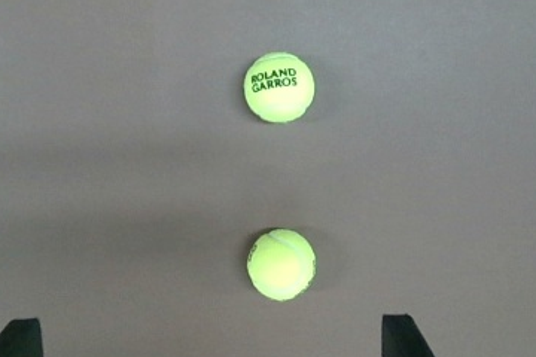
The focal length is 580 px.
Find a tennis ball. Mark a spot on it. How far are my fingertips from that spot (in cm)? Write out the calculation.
Where the fingertips would meet: at (212, 326), depth ~ 16.4 cm
Tennis ball: at (279, 81), depth ~ 53.2 cm
Ahead = object depth - fingertip depth = 53.2 - 16.4 = 36.8 cm
Right of the fingertips ~ 3.7 cm
Down from the fingertips ~ -9.3 cm
Distance = sqrt(ahead**2 + right**2 + down**2) = sqrt(36.8**2 + 3.7**2 + (-9.3)**2) = 38.1 cm
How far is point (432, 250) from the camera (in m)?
0.602
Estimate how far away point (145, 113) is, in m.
0.598
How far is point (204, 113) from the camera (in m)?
0.597
